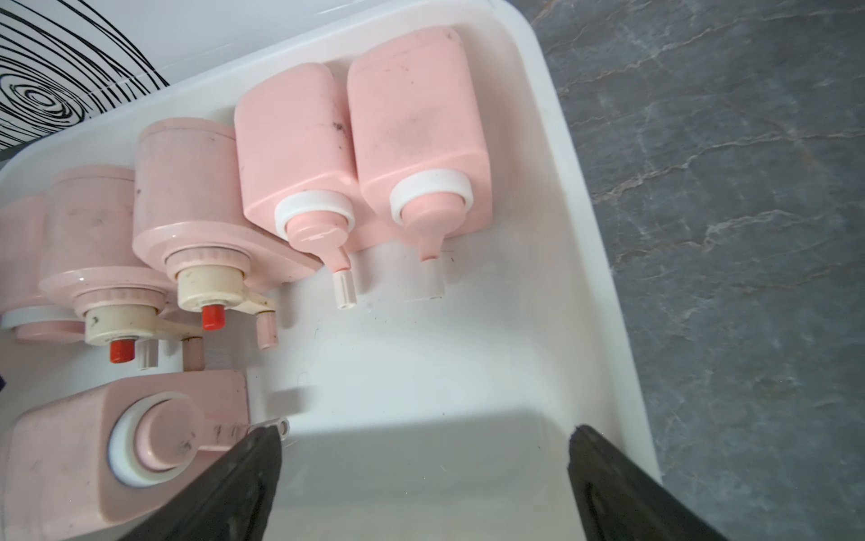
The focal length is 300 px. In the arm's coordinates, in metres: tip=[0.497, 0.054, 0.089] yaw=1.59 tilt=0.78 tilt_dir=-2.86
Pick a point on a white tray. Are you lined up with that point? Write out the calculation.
White tray: at (439, 397)
Going straight down, the gripper lands at: (459, 409)
Error right in the image ≈ -0.011 m
Error up in the image ≈ 0.006 m
Image right, in the arm's axes = (cos(yaw), sin(yaw)) = (cos(1.59), sin(1.59)) = (-0.019, 1.000)
Image up, in the arm's axes = (-sin(yaw), cos(yaw)) = (-1.000, -0.019)
Move = error right × image right + error up × image up = -0.011 × (-0.019, 1.000) + 0.006 × (-1.000, -0.019) = (-0.006, -0.011) m
Target = tip + move = (0.497, 0.054) + (-0.006, -0.011) = (0.491, 0.043) m
Length of the move = √((-0.006)² + (-0.011)²) = 0.013 m
Lined up (within 0.02 m)? 0.013 < 0.02, so yes
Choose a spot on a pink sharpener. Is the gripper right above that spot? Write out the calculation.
Pink sharpener: at (421, 156)
Going straight down, the gripper lands at: (459, 409)
Error right in the image ≈ 0.000 m
Error up in the image ≈ 0.092 m
Image right, in the arm's axes = (cos(yaw), sin(yaw)) = (cos(1.59), sin(1.59)) = (-0.019, 1.000)
Image up, in the arm's axes = (-sin(yaw), cos(yaw)) = (-1.000, -0.019)
Move = error right × image right + error up × image up = 0.000 × (-0.019, 1.000) + 0.092 × (-1.000, -0.019) = (-0.092, -0.002) m
Target = tip + move = (0.497, 0.054) + (-0.092, -0.002) = (0.405, 0.052) m
Length of the move = √((-0.092)² + (-0.002)²) = 0.092 m
Lined up (within 0.02 m)? 0.092 ≥ 0.02, so no
